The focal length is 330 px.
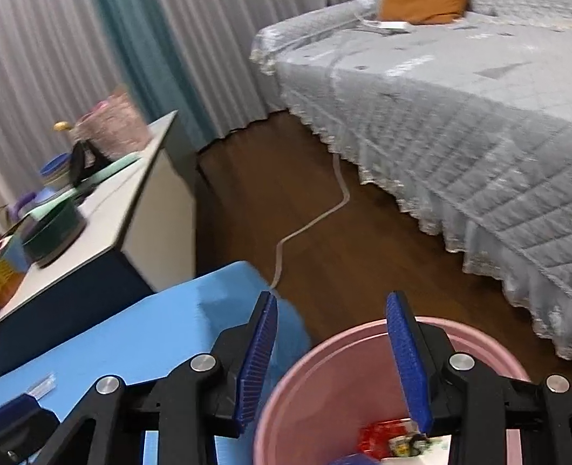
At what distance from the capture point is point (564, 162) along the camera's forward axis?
0.253 m

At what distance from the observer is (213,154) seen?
203.4cm

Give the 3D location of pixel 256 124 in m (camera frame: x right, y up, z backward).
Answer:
(-0.219, 0.740, -2.206)

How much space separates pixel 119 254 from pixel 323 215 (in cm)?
70.8

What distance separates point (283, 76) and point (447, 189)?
45.11 inches

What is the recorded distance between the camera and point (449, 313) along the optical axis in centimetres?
59.0

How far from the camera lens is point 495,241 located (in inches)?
18.03

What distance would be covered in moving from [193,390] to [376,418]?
0.415 meters

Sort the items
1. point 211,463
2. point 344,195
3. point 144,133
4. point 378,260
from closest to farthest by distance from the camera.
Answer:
point 211,463 < point 378,260 < point 144,133 < point 344,195

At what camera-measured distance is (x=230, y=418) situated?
6.7cm

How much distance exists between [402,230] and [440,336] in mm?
794

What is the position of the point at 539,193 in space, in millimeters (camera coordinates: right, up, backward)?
(302, 45, -310)

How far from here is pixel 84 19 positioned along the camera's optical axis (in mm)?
1547

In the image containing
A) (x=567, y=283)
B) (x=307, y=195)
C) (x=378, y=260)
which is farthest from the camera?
(x=307, y=195)

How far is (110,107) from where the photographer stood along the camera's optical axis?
832 millimetres

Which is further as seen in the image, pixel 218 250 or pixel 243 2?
pixel 243 2

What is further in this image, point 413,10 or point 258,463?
point 413,10

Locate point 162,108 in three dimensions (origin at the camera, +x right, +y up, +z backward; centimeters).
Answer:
(-83.2, 79.0, -196.4)

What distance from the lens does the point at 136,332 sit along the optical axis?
41.0cm

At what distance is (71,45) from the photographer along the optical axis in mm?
1608

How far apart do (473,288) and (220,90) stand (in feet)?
6.511

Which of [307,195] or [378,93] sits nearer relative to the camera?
[378,93]

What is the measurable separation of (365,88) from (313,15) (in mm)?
1185
